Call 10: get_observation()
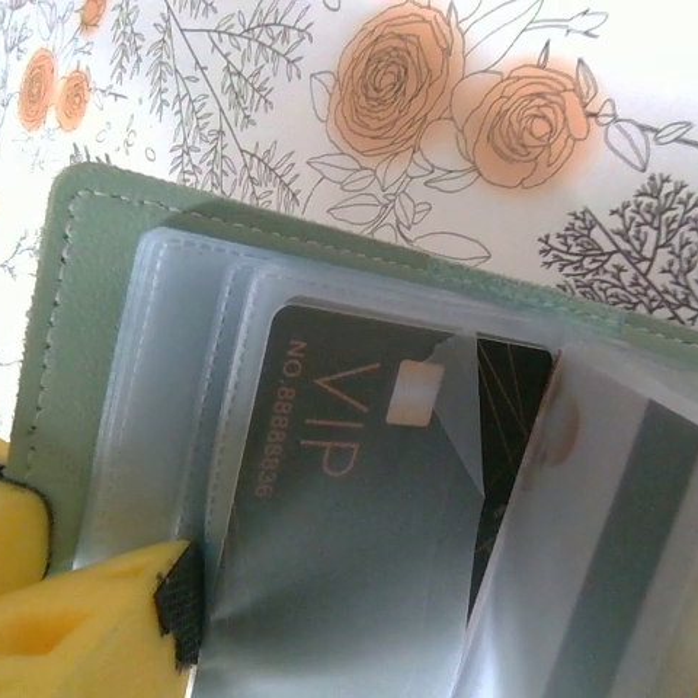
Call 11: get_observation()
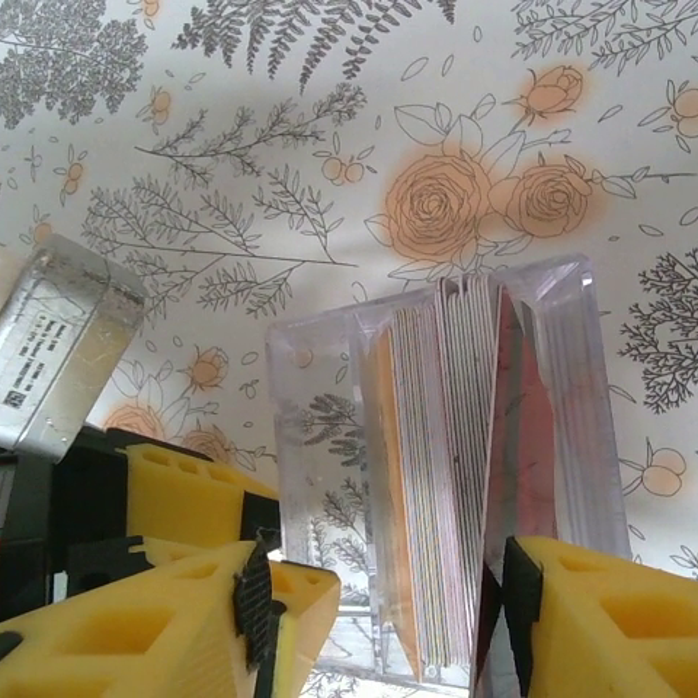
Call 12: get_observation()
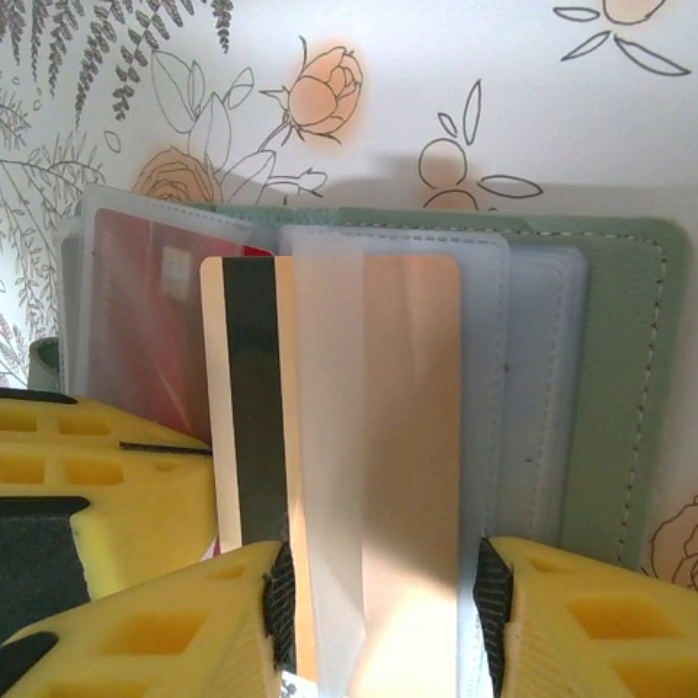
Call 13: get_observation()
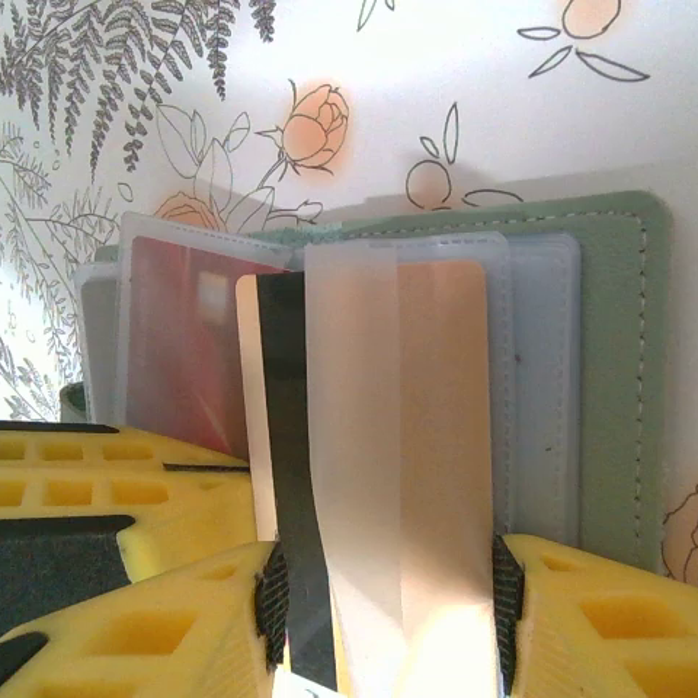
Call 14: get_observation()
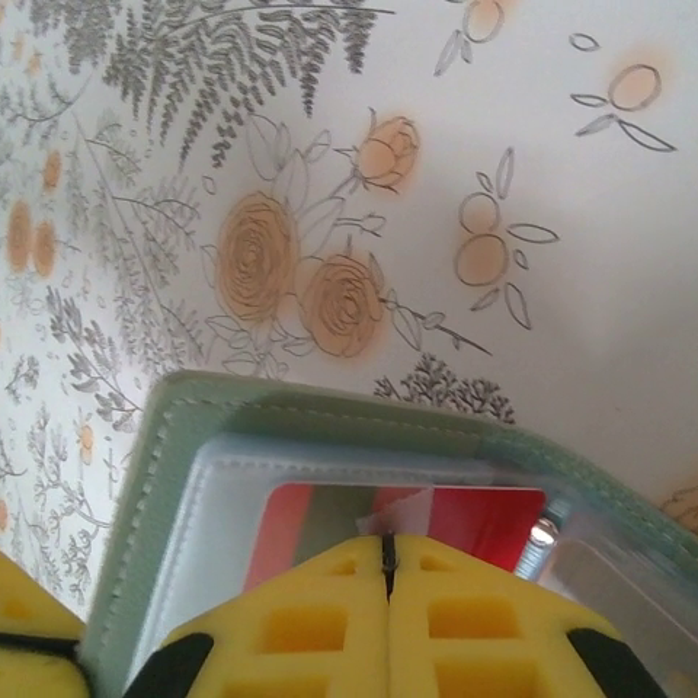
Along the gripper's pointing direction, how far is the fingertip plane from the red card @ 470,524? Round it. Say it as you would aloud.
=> one centimetre
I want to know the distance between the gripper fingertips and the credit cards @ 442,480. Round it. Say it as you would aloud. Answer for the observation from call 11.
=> four centimetres
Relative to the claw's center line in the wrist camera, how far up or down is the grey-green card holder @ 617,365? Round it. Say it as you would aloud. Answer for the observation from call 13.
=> three centimetres up
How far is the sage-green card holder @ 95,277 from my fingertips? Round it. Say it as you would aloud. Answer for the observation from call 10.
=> six centimetres
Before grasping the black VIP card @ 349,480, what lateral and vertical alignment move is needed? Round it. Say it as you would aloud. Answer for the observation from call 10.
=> one centimetre left; two centimetres up
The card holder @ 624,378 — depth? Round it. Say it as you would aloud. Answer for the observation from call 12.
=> eight centimetres
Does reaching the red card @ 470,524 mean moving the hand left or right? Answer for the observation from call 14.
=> right
